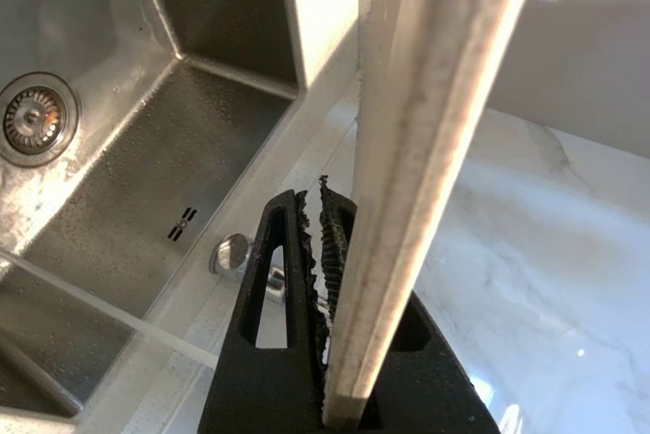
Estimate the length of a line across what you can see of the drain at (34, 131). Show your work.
Real span: about 11.1 cm
Endpoints: (34, 73), (34, 166)
Span in pixels = 166 - 73 = 93 px
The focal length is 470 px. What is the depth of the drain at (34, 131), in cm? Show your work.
Depth = focal length * real span / span in pixels = 470 * 11.1 / 93 = 56.1 cm
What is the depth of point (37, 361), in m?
0.54
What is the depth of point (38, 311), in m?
0.57
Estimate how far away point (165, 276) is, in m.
0.57
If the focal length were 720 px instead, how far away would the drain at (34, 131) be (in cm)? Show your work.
Depth = focal length * real span / span in pixels = 720 * 11.1 / 93 = 85.9 cm
